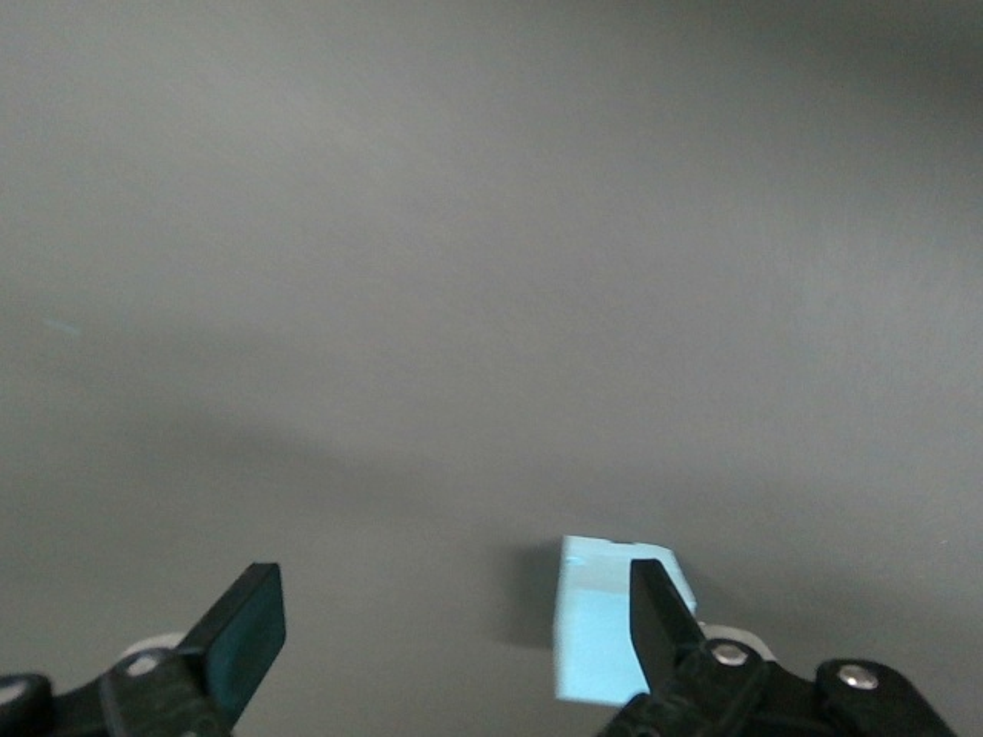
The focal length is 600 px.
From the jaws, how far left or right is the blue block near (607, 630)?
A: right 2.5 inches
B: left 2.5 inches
A: right 2.5 inches

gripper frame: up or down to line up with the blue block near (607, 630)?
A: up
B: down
B: down

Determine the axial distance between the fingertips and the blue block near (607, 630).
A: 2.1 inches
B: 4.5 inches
B: 4.5 inches

